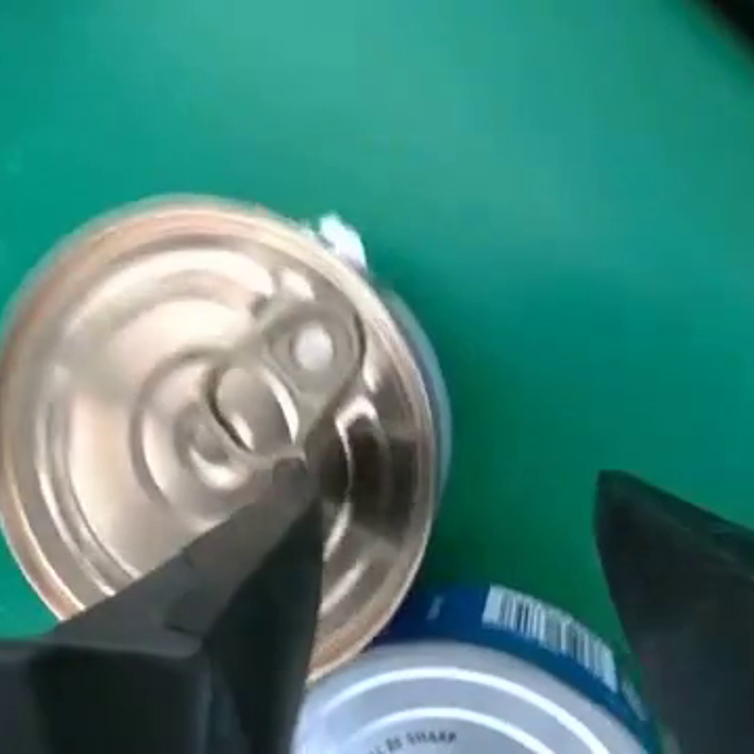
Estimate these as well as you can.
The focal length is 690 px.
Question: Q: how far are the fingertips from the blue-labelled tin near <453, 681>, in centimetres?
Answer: 3.7 cm

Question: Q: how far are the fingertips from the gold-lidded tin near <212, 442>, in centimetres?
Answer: 4.4 cm

